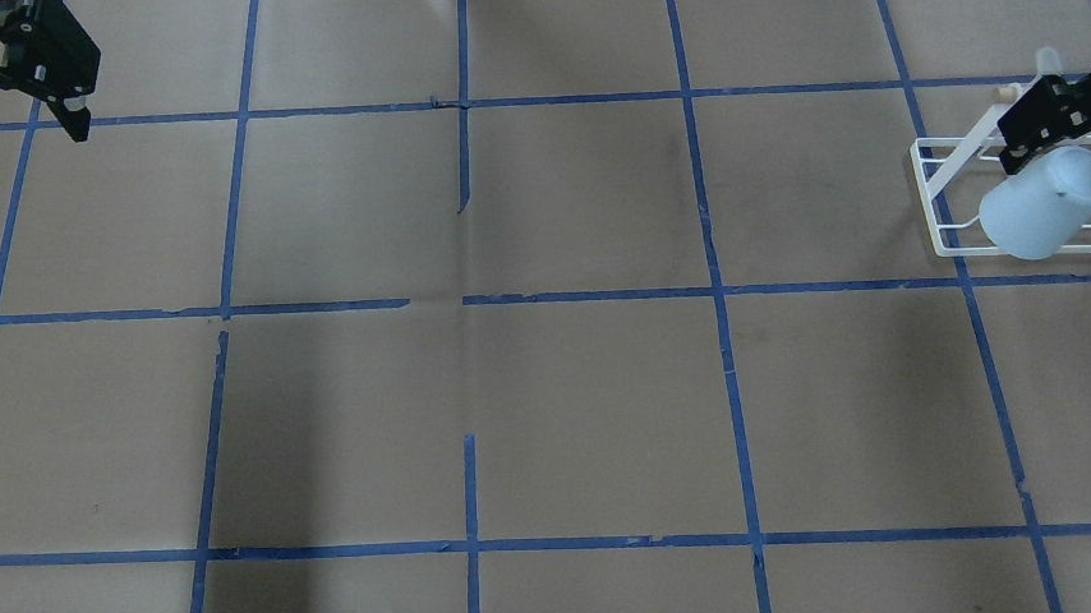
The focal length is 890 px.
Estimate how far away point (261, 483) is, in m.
0.823
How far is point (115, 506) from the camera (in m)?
0.822
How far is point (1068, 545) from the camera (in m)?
0.760
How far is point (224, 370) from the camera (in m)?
0.866
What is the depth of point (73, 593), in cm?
78.7
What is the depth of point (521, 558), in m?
0.777
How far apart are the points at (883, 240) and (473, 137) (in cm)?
42.9
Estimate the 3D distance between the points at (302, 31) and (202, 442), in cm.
49.7
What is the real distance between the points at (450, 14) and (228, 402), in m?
0.515
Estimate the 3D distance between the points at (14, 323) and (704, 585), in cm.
70.7
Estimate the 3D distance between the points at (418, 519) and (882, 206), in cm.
56.0
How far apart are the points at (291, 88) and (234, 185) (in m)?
0.136
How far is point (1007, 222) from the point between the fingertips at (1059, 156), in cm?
6.7
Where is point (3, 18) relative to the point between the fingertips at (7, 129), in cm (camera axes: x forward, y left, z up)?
-9.3, -4.4, 3.6
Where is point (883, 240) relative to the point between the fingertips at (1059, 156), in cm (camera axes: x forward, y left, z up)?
15.3, 7.1, -5.7
